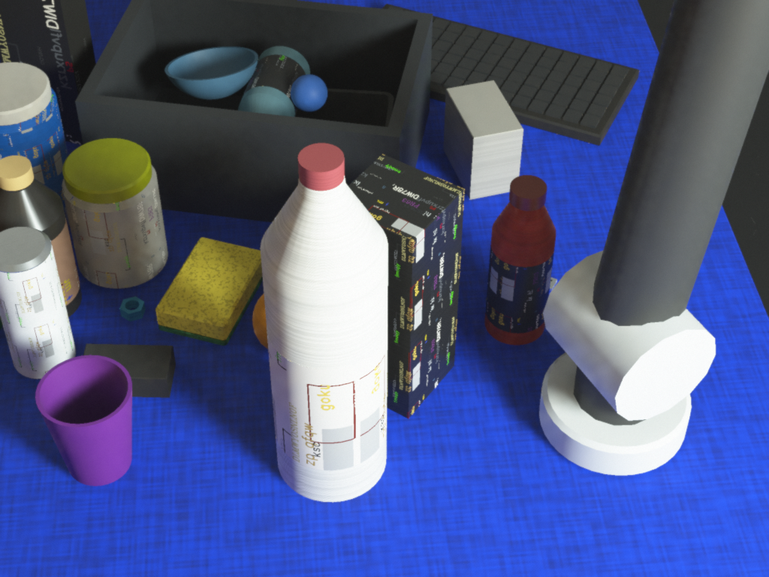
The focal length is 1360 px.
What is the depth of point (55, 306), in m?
1.11
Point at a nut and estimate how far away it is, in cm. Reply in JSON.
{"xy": [134, 312], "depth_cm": 120.5}
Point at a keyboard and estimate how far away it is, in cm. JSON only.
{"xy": [531, 78], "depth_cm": 144.6}
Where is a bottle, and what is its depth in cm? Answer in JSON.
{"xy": [327, 333], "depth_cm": 93.7}
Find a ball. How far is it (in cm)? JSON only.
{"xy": [309, 92], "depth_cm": 128.2}
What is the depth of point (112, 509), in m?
1.07
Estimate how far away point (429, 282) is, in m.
1.05
